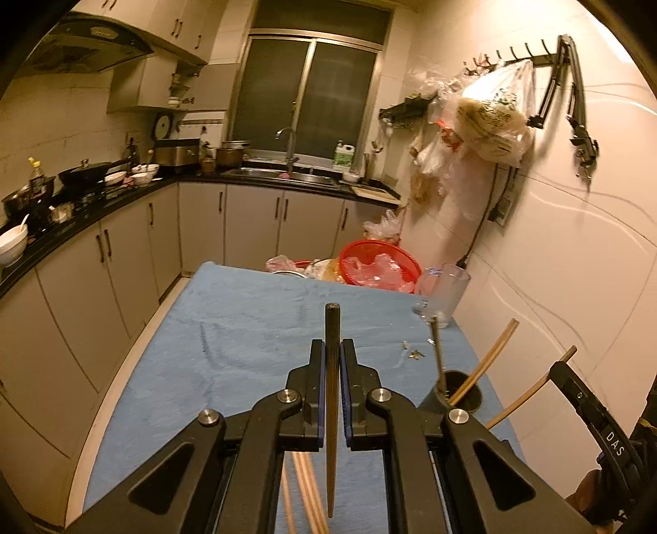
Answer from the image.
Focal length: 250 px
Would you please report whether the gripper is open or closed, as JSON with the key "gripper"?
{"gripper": "closed"}
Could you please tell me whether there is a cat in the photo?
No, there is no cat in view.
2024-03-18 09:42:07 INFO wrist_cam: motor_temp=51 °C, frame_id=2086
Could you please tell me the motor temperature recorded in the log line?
The recorded motor temperature is 51 °C.
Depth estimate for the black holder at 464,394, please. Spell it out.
thirteen inches
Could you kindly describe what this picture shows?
A gripper holds an upright wooden stick over a blue-covered table in a kitchen, with more sticks, a dark cup and a clear glass mug nearby, and cabinets, a sink and a window behind.
